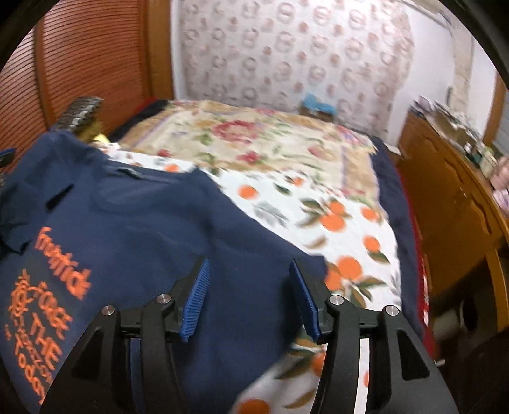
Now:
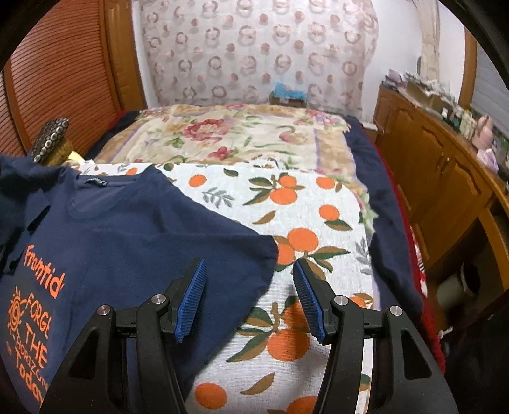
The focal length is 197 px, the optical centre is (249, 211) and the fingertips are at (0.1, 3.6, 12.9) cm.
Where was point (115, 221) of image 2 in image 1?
[154, 222]
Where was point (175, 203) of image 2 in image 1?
[227, 214]
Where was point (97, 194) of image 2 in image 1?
[132, 186]
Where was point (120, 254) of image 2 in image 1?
[159, 262]
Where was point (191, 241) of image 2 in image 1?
[242, 258]
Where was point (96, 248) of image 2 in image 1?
[130, 249]
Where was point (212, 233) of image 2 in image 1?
[265, 252]
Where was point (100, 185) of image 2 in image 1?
[135, 176]
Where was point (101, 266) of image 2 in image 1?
[136, 271]
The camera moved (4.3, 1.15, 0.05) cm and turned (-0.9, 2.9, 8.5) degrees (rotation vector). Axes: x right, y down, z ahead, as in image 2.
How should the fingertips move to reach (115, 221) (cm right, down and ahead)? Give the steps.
Same point in image 1: (154, 222)
Lens distortion: too large to triangulate
Depth ≈ 17.4 cm
Right of the camera ≈ -14.3 cm
Down from the camera ≈ 1.1 cm
From the fingertips = (right, down, depth) − fingertips = (-14.3, 1.1, 17.4) − (0.1, 3.6, 12.9) = (-14.4, -2.5, 4.5) cm
Between the fingers? no
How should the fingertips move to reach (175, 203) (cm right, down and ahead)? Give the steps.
Same point in image 1: (227, 214)
Lens distortion: too large to triangulate
Depth ≈ 17.3 cm
Right of the camera ≈ -6.8 cm
Down from the camera ≈ -0.7 cm
From the fingertips = (right, down, depth) − fingertips = (-6.8, -0.7, 17.3) − (0.1, 3.6, 12.9) = (-6.9, -4.3, 4.4) cm
Between the fingers? no
